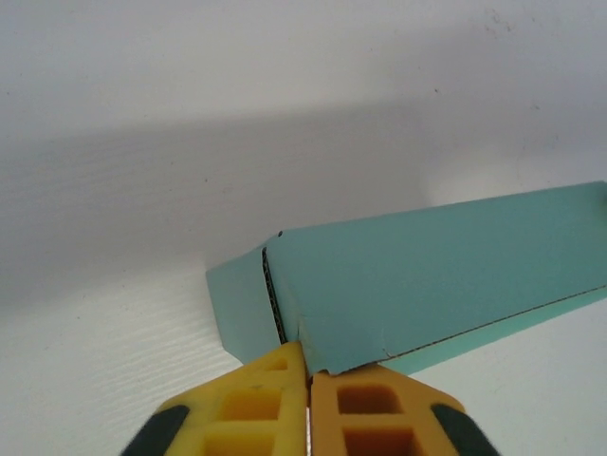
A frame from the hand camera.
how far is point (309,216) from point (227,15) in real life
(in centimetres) About 12.2 centimetres
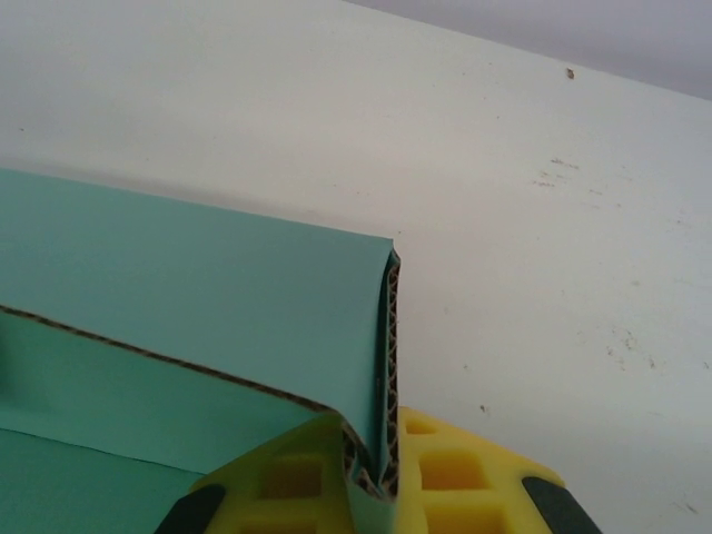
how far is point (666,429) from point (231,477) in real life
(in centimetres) About 22.9 centimetres
